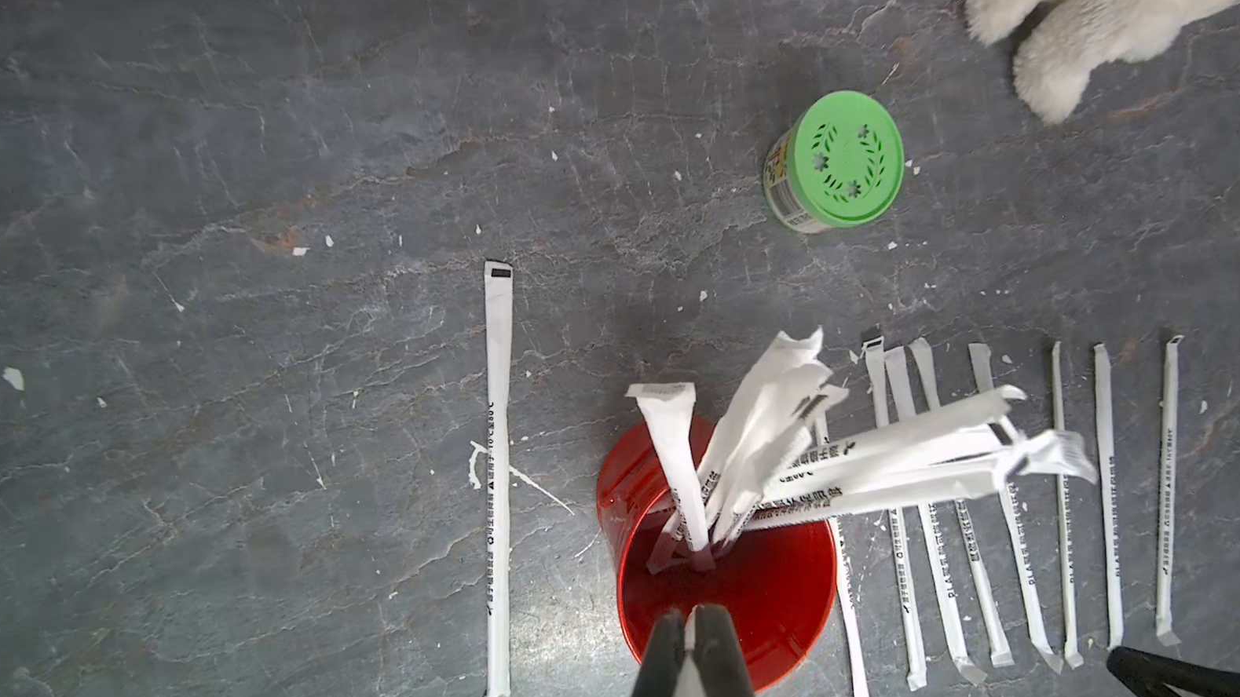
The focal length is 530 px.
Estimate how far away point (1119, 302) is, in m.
0.411
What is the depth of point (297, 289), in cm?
27.0
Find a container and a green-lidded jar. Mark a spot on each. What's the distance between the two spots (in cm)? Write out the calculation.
Container: pixel (773, 579), depth ≈ 25.9 cm
Green-lidded jar: pixel (830, 177), depth ≈ 28.9 cm
Gap in the image plane ≈ 19.7 cm
Depth gap = 28.9 − 25.9 = 3.0 cm
Total distance = √(gap in the image plane² + depth gap²) = √(19.7² + 3.0²) = 19.9 cm
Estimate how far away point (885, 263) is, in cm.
35.6
